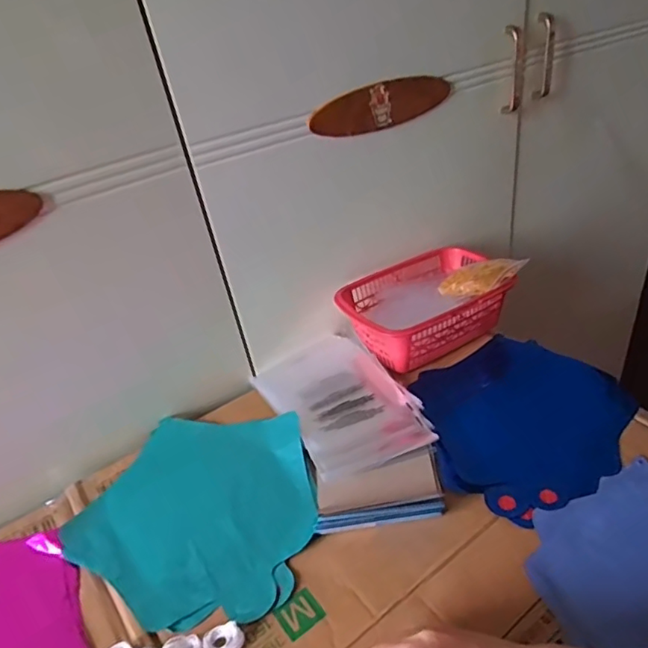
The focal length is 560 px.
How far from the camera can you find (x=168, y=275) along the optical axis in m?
0.710

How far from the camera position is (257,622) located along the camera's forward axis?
1.513 ft

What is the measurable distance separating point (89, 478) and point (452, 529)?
39.3 cm

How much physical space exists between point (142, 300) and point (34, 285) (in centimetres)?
10.6

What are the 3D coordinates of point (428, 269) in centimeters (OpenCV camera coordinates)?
(15.3, -7.5, 79.0)

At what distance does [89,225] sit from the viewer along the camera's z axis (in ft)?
2.236

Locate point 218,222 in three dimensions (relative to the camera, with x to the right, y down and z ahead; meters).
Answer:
(-0.119, -0.118, 0.705)

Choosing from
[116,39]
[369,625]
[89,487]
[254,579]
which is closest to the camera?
[369,625]

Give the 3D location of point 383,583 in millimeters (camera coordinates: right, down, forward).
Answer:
(53, 223, 467)

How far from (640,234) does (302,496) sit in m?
0.981

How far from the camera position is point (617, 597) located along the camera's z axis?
435 mm

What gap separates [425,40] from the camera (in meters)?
0.758

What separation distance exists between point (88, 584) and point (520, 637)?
14.89 inches

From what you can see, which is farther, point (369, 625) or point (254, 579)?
point (254, 579)

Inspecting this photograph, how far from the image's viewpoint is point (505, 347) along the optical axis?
0.708m

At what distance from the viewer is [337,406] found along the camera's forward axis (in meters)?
0.643

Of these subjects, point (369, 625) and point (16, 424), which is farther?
point (16, 424)

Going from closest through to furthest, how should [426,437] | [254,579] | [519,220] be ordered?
[254,579]
[426,437]
[519,220]

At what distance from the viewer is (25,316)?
0.661 meters

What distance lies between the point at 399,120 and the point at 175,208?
0.933 feet

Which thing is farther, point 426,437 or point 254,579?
point 426,437

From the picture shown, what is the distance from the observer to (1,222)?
503 millimetres

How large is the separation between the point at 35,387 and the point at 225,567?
0.307 metres
